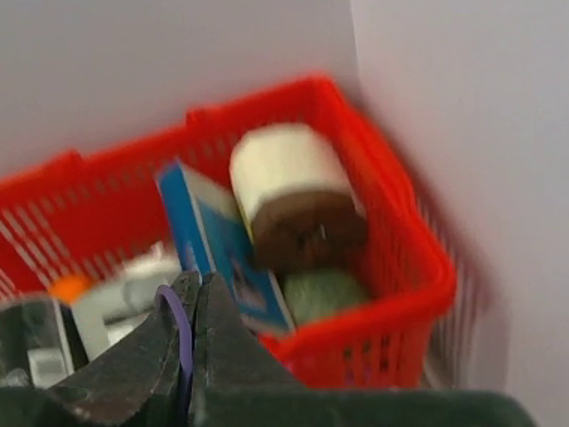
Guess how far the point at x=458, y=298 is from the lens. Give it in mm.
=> 551 mm
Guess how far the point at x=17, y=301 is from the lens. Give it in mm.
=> 479 mm
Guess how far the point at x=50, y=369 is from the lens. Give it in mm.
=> 443 mm
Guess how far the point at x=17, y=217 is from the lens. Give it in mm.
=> 642 mm
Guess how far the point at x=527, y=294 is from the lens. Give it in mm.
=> 407 mm
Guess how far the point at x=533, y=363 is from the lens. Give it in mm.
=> 434 mm
